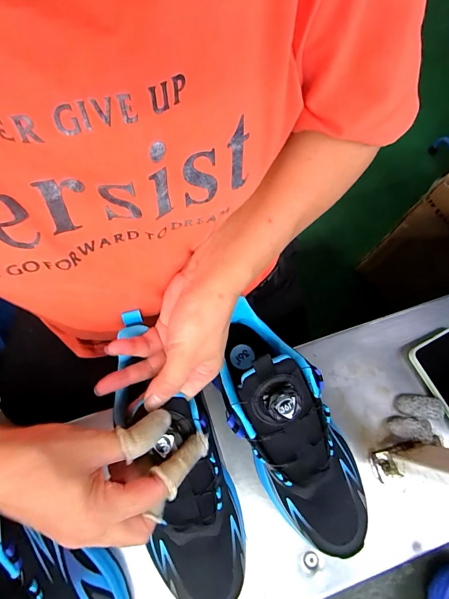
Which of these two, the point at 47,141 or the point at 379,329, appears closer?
the point at 47,141

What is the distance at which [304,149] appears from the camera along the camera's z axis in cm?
25.3

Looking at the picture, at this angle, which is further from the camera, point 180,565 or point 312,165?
point 180,565

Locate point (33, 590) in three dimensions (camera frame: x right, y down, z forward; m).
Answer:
(-0.142, 0.216, 0.248)

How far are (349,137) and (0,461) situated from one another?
0.302m

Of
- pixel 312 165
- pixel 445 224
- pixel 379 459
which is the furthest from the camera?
pixel 445 224

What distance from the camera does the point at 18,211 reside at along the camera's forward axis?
0.161 metres

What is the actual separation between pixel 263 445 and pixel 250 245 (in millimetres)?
169

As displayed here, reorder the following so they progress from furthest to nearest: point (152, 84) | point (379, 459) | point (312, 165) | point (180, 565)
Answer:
point (379, 459), point (180, 565), point (312, 165), point (152, 84)

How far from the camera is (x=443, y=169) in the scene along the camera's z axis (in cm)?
137.3

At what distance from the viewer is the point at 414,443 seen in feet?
1.241

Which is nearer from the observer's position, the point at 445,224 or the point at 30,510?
the point at 30,510

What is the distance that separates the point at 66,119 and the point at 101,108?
0.015m

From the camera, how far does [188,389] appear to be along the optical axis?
27.6cm

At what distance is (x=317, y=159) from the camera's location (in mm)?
253

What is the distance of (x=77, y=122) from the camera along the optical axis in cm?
13.8

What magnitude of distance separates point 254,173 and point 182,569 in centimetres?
32.5

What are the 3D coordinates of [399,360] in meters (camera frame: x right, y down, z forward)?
(0.217, 0.075, 0.415)

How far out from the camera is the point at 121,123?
142 millimetres

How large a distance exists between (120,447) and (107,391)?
0.051 m

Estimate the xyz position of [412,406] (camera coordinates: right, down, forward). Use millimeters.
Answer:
(213, 121, 379)

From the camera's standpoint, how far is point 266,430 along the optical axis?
28.2cm

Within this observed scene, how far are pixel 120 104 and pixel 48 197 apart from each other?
6.1 centimetres
